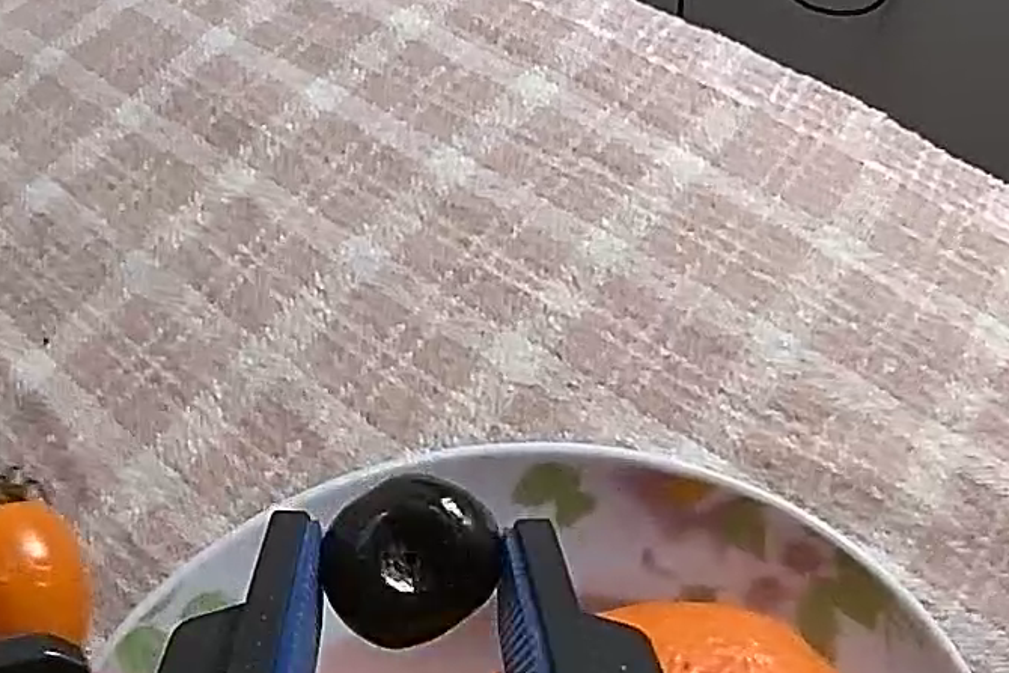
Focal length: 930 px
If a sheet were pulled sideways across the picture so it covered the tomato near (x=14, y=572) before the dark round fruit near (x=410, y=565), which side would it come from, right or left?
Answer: left
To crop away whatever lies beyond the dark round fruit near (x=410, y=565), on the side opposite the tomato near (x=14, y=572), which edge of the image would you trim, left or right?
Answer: right
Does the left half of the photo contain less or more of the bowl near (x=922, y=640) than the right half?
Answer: less
